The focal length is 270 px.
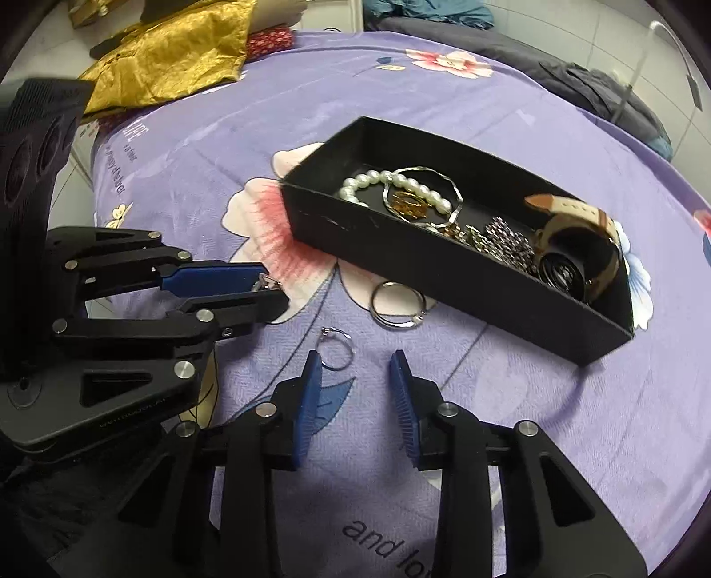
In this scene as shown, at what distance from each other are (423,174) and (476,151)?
4.4 cm

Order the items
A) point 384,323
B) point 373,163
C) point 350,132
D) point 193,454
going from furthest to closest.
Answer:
point 373,163
point 350,132
point 384,323
point 193,454

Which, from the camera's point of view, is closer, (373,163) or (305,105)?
(373,163)

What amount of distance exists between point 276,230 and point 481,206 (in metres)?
0.14

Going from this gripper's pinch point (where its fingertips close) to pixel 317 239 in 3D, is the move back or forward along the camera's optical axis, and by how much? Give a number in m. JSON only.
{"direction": "forward", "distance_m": 0.021}

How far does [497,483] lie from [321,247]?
0.518 feet

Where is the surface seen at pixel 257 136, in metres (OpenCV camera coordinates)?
(-0.098, -0.152, 0.231)

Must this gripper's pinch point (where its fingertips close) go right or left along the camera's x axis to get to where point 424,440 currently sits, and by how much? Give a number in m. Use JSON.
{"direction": "right", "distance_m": 0.020}

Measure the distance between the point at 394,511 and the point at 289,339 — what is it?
100 mm

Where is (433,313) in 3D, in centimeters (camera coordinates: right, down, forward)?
(4.1, 1.3, 13.8)

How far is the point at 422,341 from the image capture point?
0.432 feet

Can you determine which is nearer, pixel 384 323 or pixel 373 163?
pixel 384 323

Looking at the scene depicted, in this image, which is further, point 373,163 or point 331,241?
point 373,163

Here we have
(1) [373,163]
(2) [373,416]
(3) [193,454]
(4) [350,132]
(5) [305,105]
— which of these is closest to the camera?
(3) [193,454]

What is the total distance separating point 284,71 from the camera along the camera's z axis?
13.58 inches

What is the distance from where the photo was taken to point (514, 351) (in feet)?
0.41

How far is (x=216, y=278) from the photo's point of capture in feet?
0.42

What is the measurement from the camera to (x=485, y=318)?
13.1cm

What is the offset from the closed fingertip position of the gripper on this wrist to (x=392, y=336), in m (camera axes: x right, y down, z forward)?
(0.018, -0.012, 0.004)

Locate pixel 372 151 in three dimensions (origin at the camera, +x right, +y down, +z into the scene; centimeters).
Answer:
(1.3, -10.2, 18.7)

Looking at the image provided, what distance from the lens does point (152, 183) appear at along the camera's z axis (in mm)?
207

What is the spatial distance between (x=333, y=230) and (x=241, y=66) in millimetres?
502

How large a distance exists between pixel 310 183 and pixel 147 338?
4.73 inches

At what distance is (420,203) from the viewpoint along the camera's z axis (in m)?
0.18

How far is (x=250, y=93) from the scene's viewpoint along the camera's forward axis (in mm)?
301

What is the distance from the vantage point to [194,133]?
252mm

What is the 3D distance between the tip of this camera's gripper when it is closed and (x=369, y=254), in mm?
55
